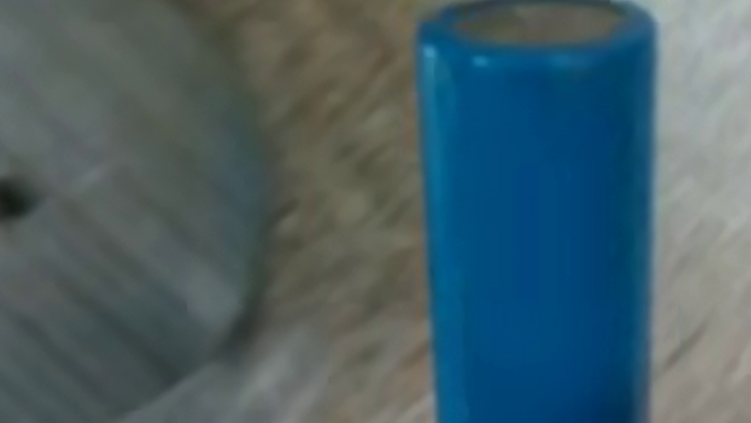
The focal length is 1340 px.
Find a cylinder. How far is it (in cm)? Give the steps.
Location: (538, 263)
Edges: (432, 324), (648, 324)
Size in pixels = 648 - 432 = 216 px
Actual size ≈ 1.4 cm
Depth = focal length * actual size / size in pixels = 1340 * 1.4 / 216 = 8.7 cm
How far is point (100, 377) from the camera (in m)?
0.135
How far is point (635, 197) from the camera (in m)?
0.082
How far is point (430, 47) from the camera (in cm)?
8.1
